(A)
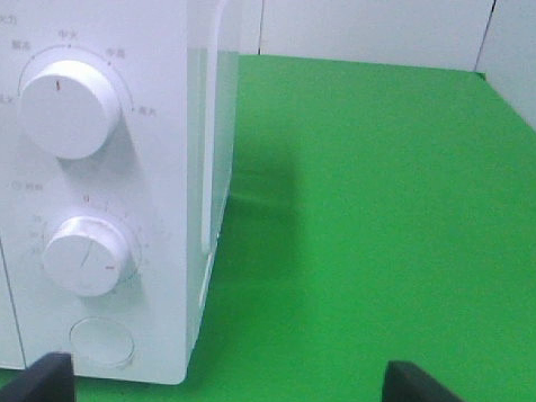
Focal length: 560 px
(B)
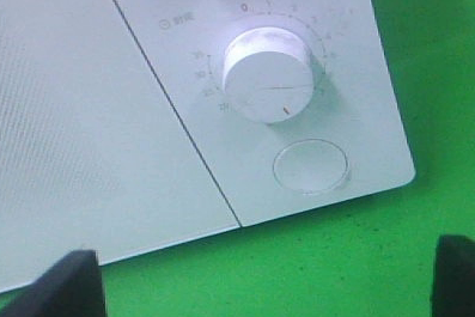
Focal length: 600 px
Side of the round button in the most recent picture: right.
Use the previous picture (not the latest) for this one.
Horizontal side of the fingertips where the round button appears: left
